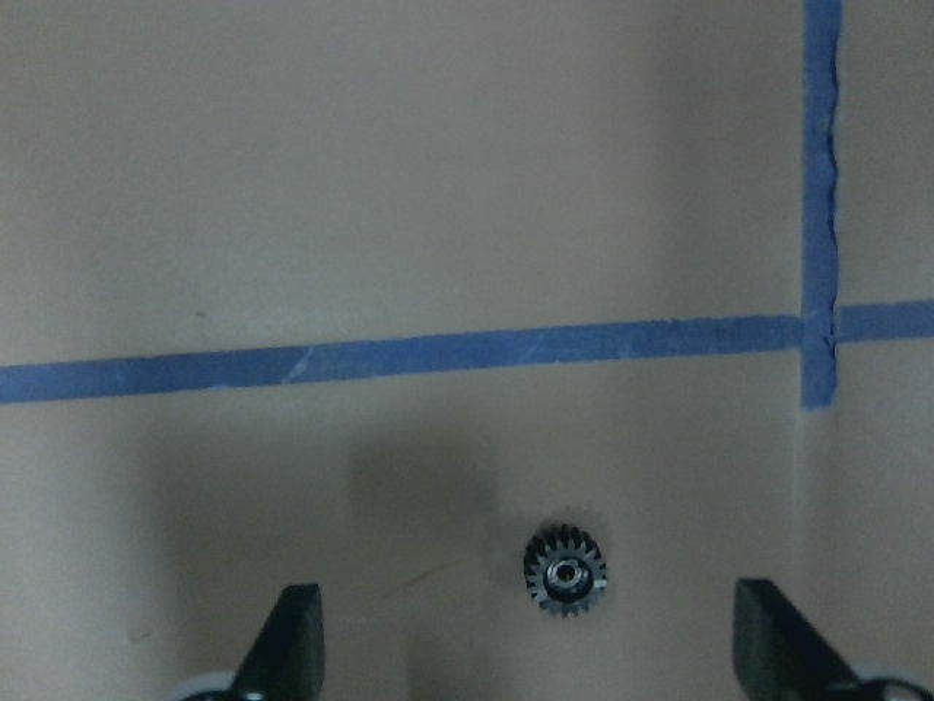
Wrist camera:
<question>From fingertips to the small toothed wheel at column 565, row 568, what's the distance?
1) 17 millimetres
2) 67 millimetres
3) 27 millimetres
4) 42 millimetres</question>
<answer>3</answer>
